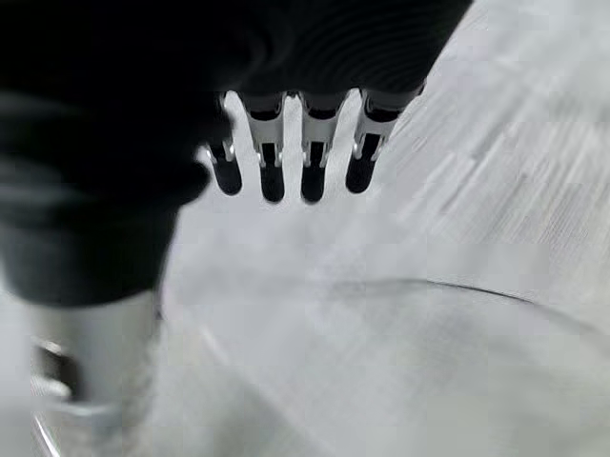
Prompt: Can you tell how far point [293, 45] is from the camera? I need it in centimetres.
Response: 6.2

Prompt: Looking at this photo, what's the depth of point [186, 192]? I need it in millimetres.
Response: 75

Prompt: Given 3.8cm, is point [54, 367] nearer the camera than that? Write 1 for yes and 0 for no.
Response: 0

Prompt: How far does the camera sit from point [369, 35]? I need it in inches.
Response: 2.4

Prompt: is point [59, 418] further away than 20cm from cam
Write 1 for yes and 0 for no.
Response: 0

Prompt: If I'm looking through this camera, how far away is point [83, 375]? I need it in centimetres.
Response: 9.4

